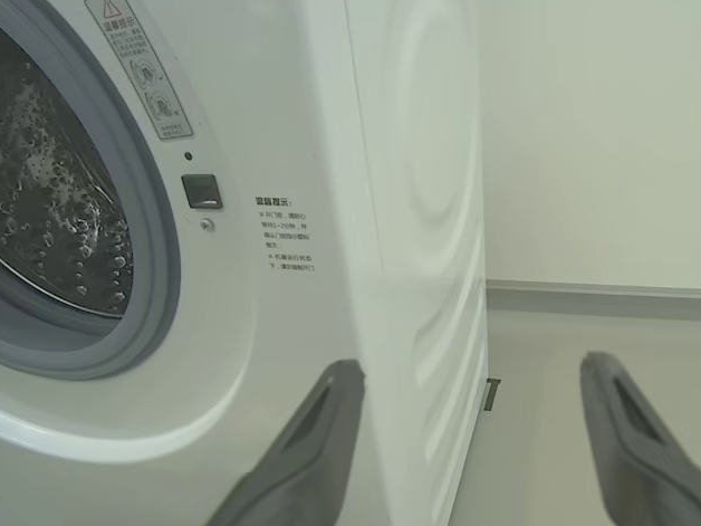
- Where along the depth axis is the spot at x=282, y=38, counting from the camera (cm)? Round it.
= 29
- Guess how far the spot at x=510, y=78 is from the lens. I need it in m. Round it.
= 0.86
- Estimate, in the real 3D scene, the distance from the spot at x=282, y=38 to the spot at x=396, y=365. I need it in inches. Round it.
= 9
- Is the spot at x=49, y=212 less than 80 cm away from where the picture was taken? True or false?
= True.
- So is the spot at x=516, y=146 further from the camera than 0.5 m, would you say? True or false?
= True.
